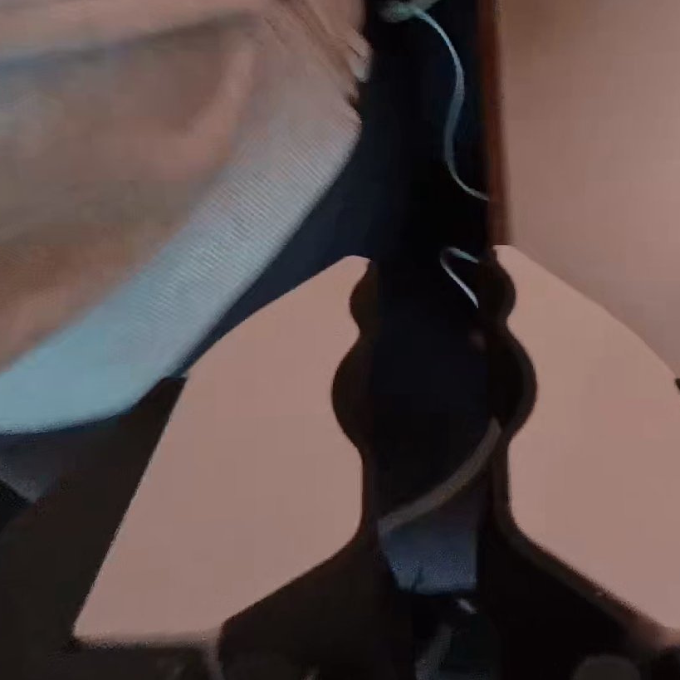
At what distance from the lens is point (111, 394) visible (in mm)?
266

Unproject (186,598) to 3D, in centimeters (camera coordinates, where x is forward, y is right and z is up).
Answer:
(7.0, -1.4, -2.5)

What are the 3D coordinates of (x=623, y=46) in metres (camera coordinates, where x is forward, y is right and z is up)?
(0.194, 0.089, 0.092)

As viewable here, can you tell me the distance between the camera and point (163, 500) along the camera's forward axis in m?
0.080

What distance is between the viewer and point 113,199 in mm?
150

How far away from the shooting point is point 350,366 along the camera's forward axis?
0.319 ft

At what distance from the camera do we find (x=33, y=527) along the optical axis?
0.260 feet

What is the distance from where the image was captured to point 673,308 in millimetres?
178

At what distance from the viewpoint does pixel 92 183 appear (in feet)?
0.470

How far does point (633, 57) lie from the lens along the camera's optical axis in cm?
19.3

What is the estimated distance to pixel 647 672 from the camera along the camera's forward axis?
0.060 m
